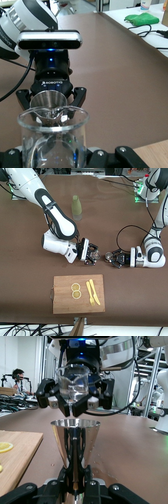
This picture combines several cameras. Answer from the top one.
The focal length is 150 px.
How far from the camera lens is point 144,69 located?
50.5 cm

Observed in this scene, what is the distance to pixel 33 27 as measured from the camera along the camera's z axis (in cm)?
27.5

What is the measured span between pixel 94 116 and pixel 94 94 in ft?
0.25

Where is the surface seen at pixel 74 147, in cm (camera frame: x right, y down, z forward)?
(-0.8, 5.0, 11.4)

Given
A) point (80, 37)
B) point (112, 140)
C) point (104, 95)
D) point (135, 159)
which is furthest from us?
point (104, 95)

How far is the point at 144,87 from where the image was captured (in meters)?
0.43

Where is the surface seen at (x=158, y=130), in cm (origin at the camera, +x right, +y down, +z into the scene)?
(15.5, 9.9, 32.2)

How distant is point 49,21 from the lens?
27.9 centimetres

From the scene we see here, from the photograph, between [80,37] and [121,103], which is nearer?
[80,37]

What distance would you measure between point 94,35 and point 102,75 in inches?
14.11

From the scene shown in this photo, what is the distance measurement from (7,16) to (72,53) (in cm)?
35.5

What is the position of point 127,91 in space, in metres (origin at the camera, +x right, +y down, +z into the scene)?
(0.119, 0.020, 0.424)

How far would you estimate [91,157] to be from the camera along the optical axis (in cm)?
10.6

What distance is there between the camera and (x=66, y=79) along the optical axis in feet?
0.77

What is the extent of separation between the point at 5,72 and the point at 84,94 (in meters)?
0.41

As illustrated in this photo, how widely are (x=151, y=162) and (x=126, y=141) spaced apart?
59 millimetres

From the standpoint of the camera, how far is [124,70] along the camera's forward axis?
50.6cm

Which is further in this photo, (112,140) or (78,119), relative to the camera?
(112,140)

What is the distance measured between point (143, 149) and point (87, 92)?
20.2 cm

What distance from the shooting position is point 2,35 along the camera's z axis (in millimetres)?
294

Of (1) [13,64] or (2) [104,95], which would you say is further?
(1) [13,64]

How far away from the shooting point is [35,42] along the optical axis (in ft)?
0.64

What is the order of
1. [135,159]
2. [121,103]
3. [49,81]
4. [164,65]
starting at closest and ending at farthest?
[135,159] < [49,81] < [121,103] < [164,65]
